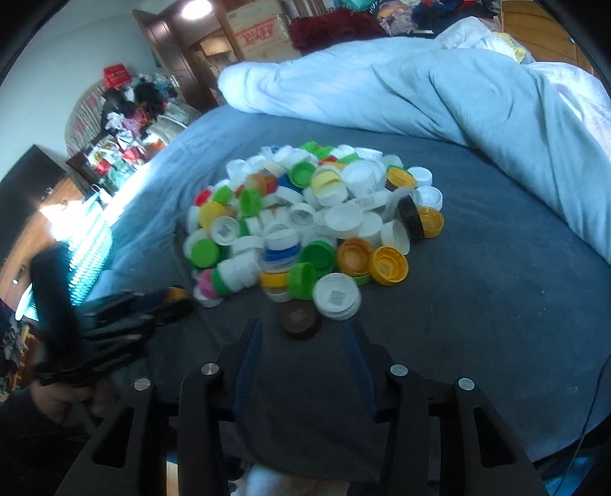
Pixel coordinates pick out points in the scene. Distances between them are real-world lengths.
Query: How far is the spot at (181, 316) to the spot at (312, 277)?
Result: approximately 12.8 centimetres
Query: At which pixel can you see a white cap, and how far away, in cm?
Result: (337, 296), 16.1 centimetres
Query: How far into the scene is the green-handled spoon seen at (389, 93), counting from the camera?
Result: green-handled spoon not found
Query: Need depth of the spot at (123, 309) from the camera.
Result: approximately 18.5 centimetres
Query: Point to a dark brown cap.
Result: (299, 319)
